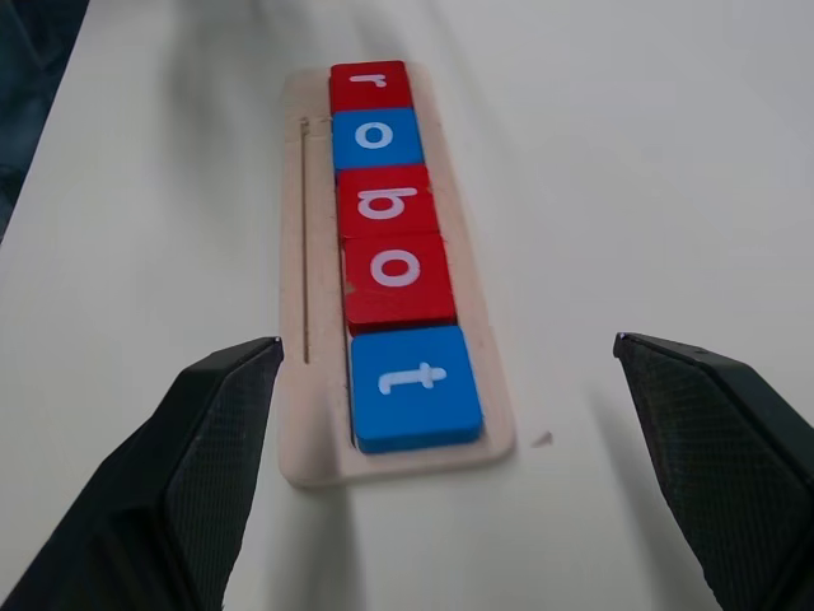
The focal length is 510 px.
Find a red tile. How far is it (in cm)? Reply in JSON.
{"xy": [383, 200], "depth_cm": 16.9}
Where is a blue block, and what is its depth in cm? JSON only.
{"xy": [416, 401], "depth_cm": 13.2}
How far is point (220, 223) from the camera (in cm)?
17.6
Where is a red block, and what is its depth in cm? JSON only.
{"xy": [397, 276], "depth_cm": 15.4}
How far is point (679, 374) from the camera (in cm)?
8.2
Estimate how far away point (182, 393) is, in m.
0.072
